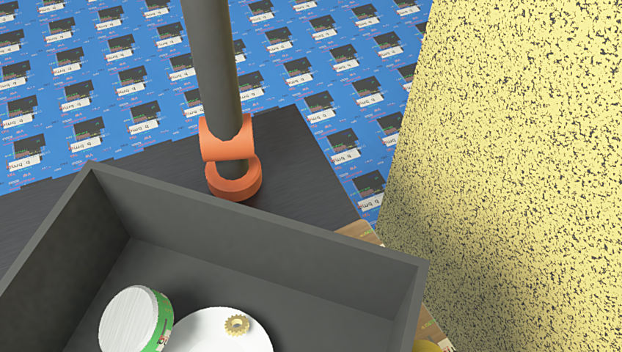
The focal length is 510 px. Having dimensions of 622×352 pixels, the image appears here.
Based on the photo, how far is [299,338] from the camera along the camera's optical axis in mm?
643

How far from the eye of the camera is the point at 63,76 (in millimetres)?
2136

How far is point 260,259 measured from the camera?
2.085 feet

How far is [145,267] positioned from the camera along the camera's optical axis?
693 mm

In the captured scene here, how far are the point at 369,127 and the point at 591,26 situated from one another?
144.0 centimetres

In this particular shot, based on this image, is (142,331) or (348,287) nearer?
(142,331)

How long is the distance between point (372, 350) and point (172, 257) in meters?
0.295

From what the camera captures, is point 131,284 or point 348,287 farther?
point 131,284

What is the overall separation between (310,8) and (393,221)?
145.0 cm

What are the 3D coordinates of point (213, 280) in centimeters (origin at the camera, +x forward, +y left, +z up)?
(68.5, 13.0, -14.0)

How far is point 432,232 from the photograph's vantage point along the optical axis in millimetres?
1135

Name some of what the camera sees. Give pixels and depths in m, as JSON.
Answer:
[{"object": "gear", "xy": [238, 329], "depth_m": 0.613}, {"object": "can", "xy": [136, 321], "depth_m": 0.566}]

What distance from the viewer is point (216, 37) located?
0.538 meters

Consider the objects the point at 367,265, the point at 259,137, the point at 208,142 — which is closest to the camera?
the point at 367,265

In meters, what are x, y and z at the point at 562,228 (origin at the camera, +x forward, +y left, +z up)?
(0.734, -0.362, -0.075)

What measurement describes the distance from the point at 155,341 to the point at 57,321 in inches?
5.26

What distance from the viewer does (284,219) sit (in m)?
0.549

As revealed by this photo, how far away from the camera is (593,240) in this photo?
68.5 cm
